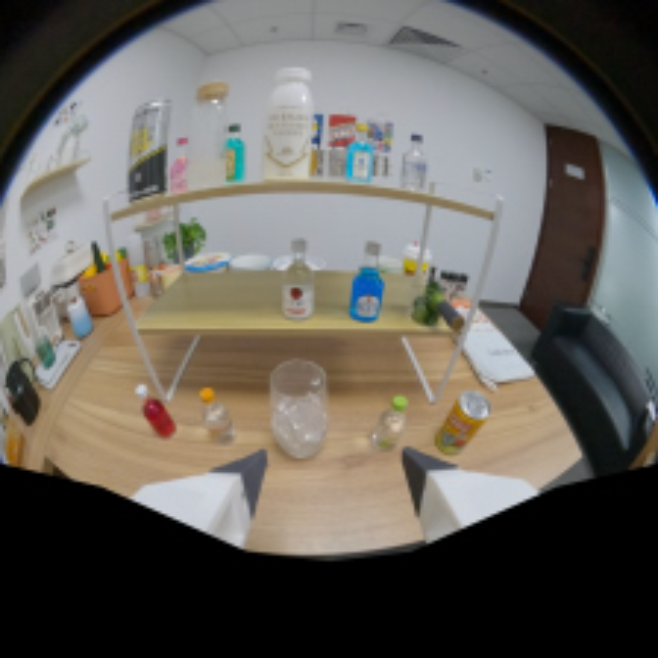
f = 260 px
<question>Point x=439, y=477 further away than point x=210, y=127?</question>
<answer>nope</answer>
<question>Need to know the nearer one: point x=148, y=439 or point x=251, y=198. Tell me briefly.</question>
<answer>Point x=148, y=439 is closer.</answer>
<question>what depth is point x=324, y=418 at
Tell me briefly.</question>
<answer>Looks like 28.7 cm.</answer>
